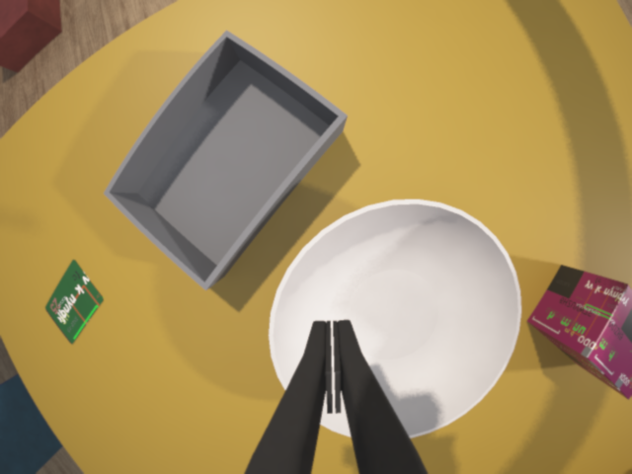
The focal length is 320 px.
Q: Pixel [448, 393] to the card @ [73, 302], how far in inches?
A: 14.6
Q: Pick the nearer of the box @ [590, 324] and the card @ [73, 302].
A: box
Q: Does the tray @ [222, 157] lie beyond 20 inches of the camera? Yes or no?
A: No
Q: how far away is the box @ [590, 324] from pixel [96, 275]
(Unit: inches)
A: 17.2
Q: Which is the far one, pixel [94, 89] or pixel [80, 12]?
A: pixel [80, 12]
